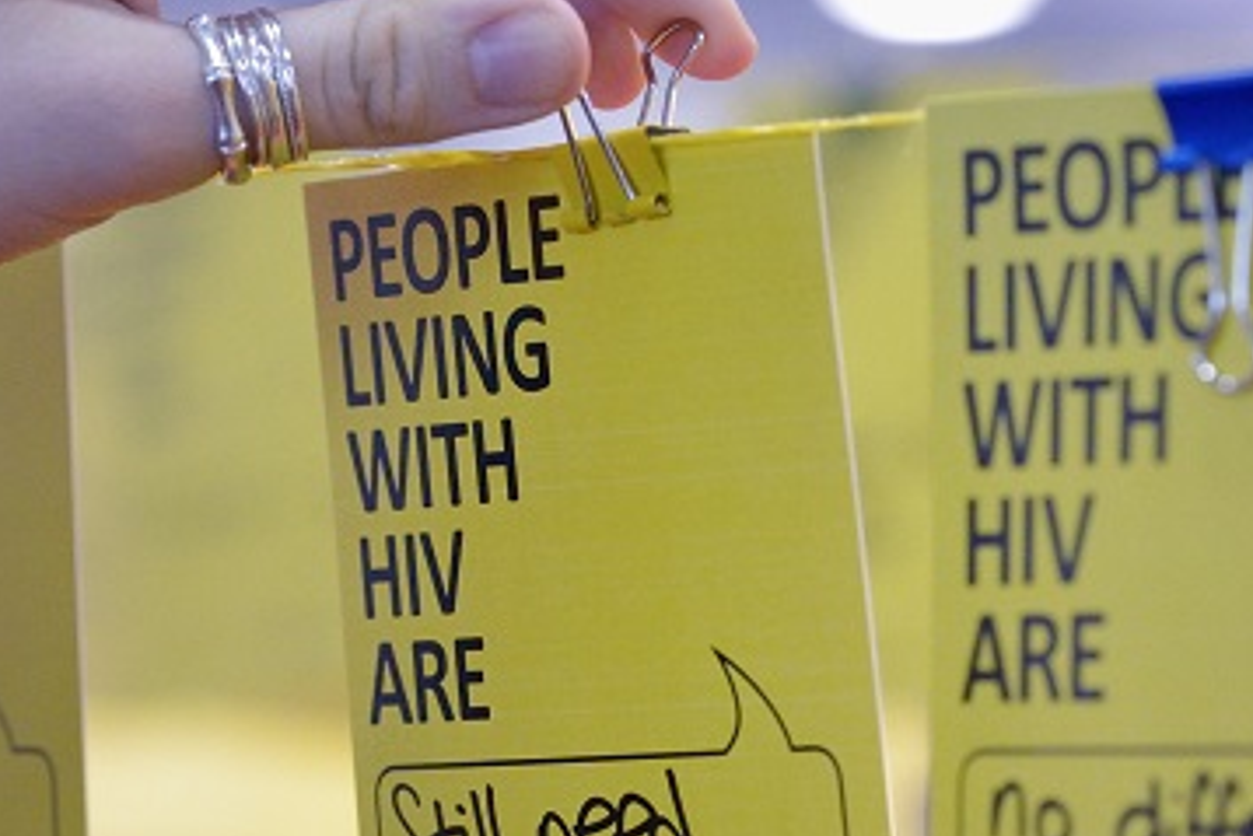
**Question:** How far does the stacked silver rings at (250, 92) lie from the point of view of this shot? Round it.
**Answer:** Estimated at 61 centimetres.

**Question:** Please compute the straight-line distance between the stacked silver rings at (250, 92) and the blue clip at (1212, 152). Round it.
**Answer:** Approximately 15 centimetres.

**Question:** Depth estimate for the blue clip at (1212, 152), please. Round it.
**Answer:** I'd say 59 centimetres.

